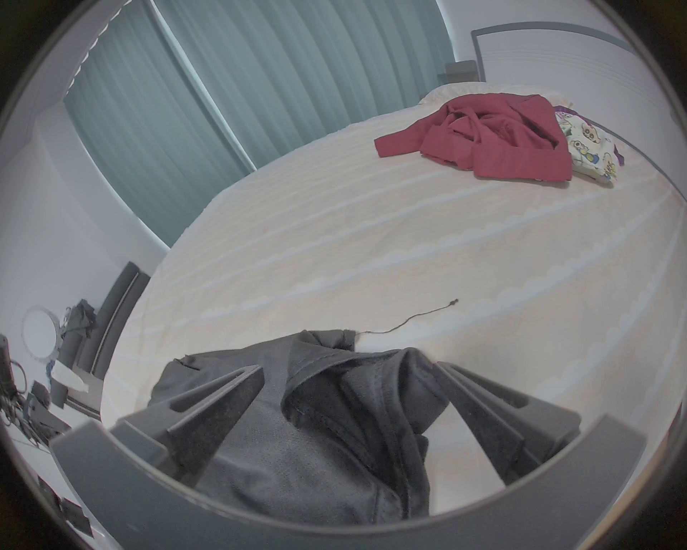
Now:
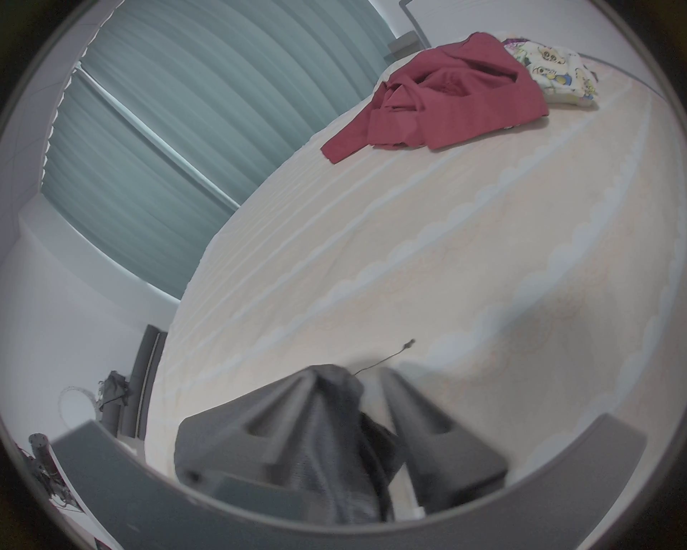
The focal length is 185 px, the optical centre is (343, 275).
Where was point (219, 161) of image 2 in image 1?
[250, 119]
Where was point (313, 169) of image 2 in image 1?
[355, 155]
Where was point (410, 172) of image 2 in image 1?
[457, 186]
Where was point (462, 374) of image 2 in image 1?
[490, 326]
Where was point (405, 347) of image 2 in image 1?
[450, 304]
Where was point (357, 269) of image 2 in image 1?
[410, 244]
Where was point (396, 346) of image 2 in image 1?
[444, 302]
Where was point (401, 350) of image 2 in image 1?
[447, 305]
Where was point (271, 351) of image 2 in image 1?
[312, 296]
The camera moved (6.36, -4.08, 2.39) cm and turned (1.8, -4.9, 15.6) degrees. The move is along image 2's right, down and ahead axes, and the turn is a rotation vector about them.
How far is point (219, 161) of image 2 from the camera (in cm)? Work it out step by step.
In image 1: (250, 119)
Lens distortion: too large to triangulate
Depth by eye ≈ 109.3 cm
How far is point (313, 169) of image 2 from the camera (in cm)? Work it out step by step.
In image 1: (355, 155)
Lens distortion: too large to triangulate
Depth by eye ≈ 43.5 cm
